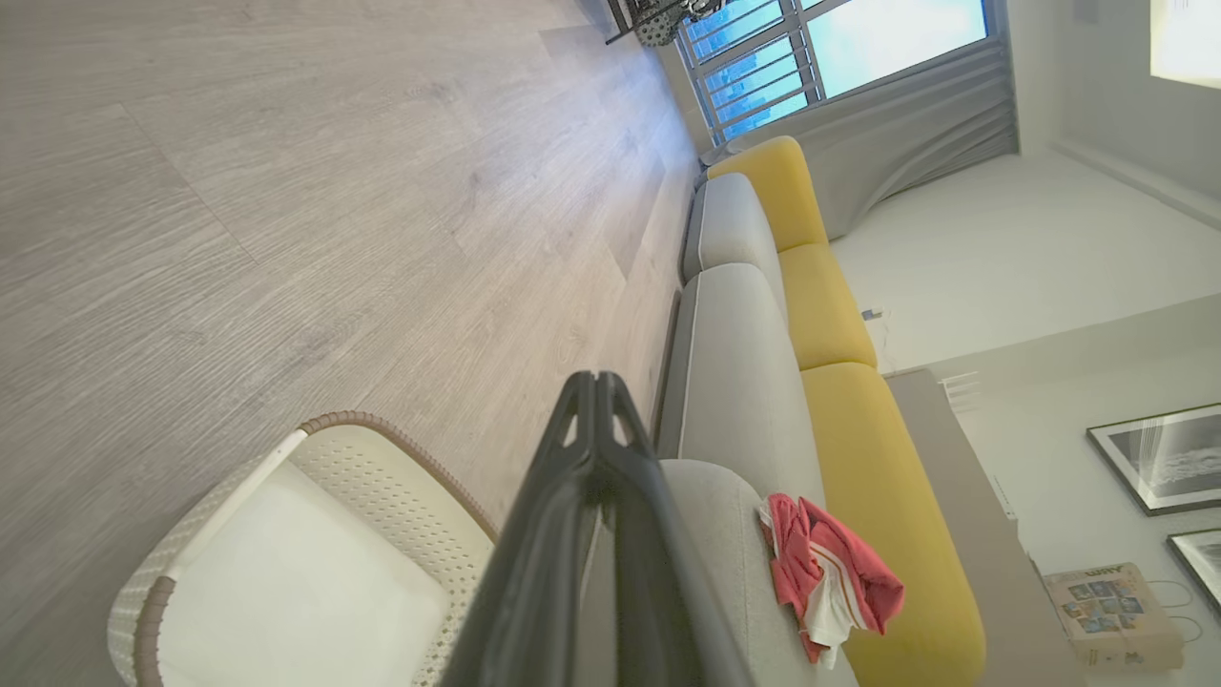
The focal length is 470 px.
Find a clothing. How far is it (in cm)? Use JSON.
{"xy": [841, 590], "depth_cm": 58.7}
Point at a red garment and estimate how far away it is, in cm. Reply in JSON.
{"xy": [807, 528], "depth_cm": 64.2}
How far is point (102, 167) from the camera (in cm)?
39.3
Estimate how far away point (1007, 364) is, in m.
2.06
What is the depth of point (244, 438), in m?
0.44
